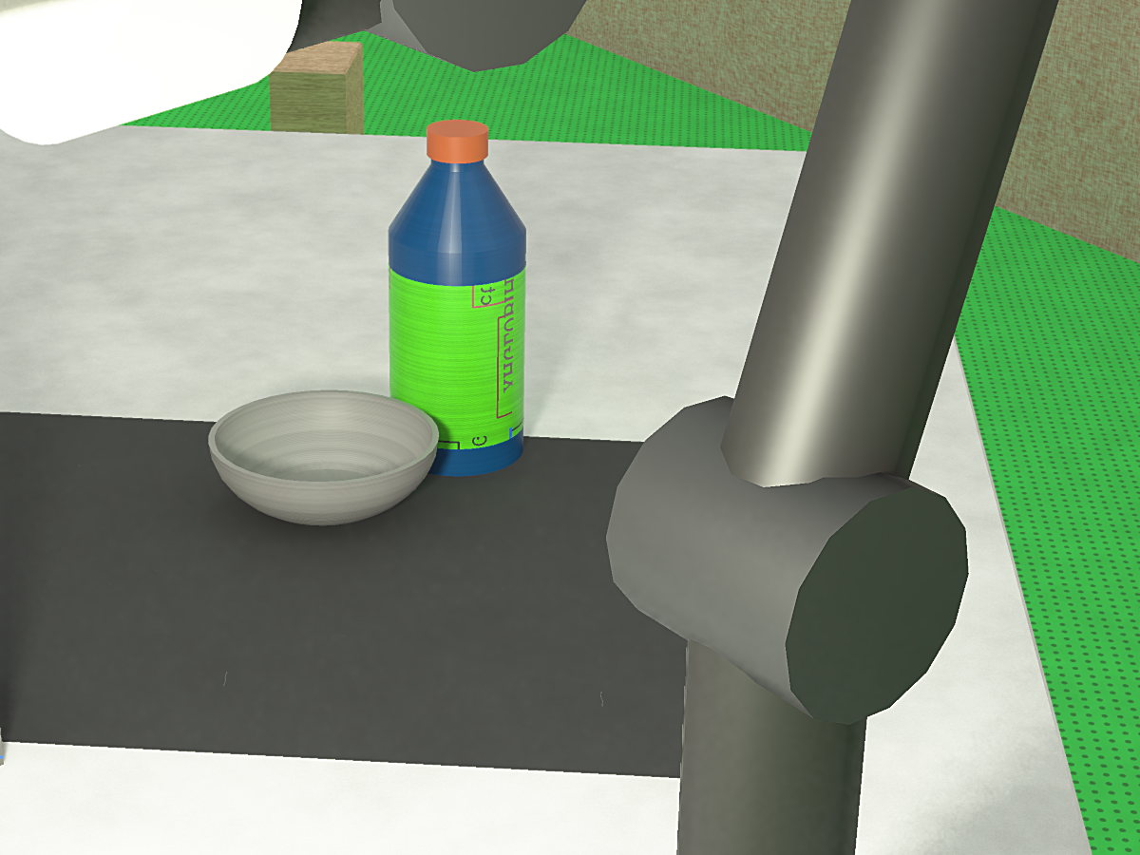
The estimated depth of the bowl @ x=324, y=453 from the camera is 113.0 cm.
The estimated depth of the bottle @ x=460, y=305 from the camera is 109.3 cm.
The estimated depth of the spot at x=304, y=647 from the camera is 97.0 cm.
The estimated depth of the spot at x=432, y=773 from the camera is 88.2 cm.
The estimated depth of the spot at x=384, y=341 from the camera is 129.4 cm.
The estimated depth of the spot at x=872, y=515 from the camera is 58.2 cm.
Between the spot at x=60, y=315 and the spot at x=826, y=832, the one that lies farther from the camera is the spot at x=60, y=315.
